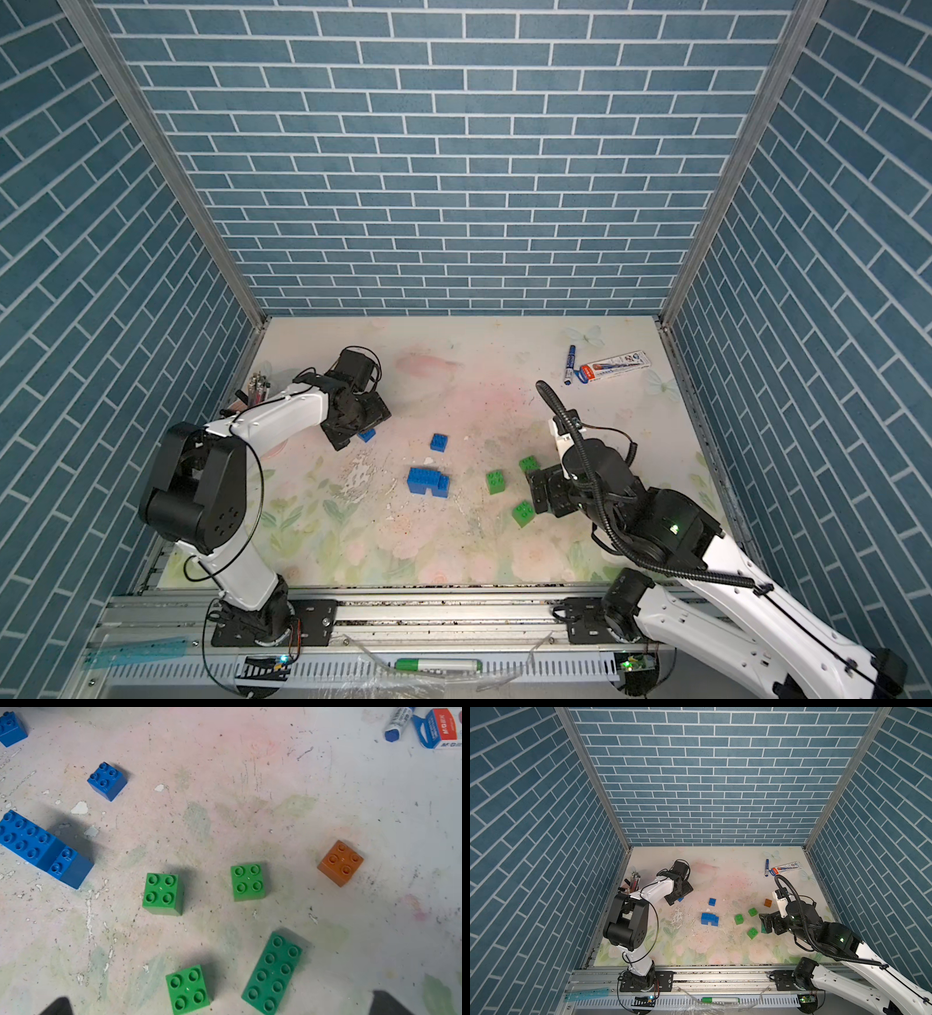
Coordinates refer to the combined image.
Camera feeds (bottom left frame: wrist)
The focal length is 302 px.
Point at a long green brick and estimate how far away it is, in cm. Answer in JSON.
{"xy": [273, 974], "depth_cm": 27.4}
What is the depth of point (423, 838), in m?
0.332
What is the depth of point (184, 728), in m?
0.413
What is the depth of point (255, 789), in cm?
37.0
